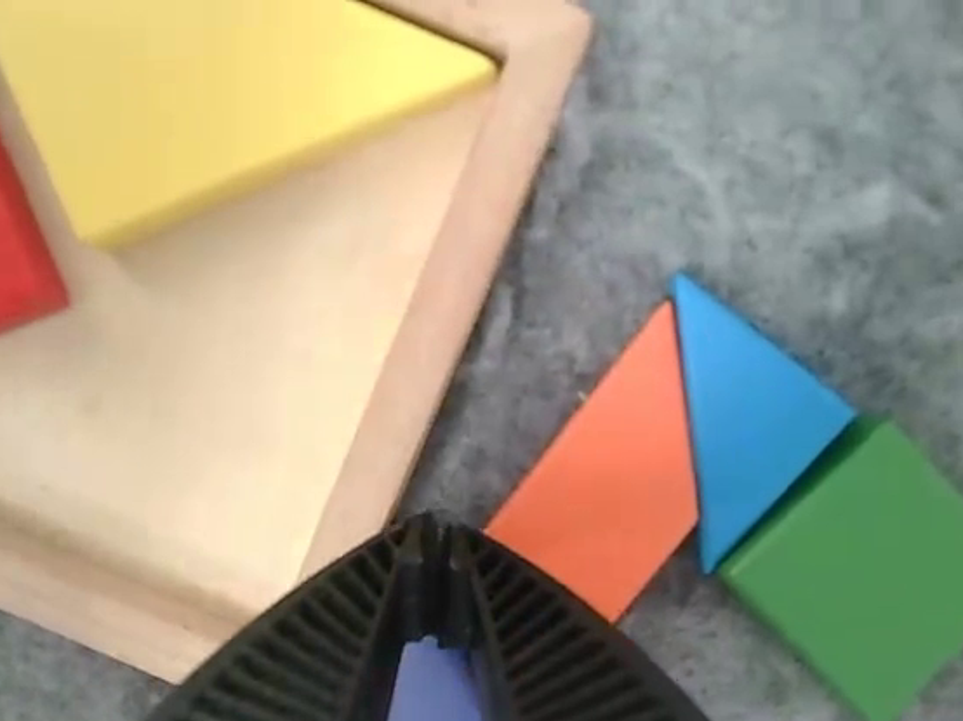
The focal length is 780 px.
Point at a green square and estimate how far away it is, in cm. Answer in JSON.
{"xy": [873, 565], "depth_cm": 12.1}
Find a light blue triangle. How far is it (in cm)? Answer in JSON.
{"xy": [750, 417], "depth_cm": 12.0}
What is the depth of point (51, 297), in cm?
12.5
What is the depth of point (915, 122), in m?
0.121
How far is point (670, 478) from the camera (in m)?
0.122
